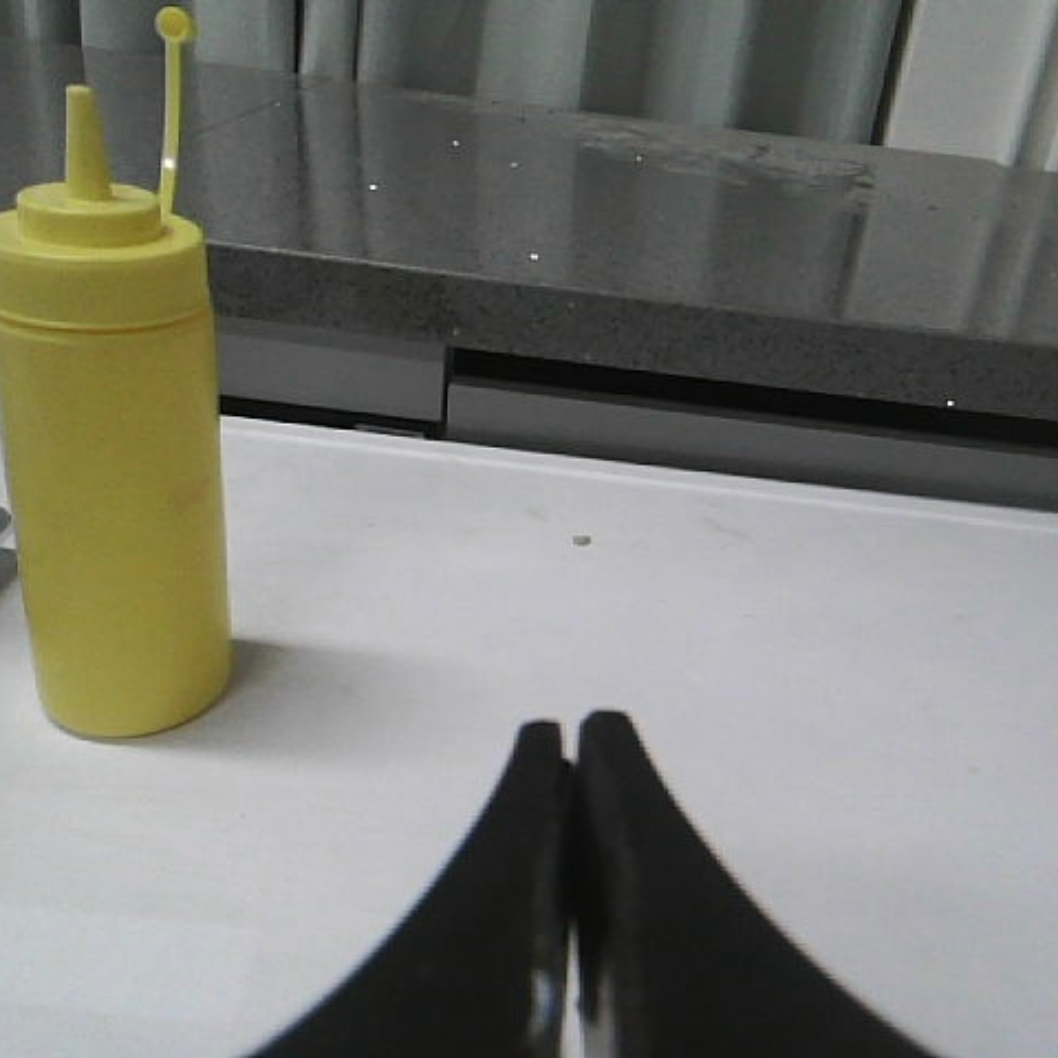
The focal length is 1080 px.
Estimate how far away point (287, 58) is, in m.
1.09
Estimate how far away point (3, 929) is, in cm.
28.9
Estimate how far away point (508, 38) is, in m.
1.09
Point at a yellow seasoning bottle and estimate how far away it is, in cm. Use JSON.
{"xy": [91, 276], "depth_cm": 28.7}
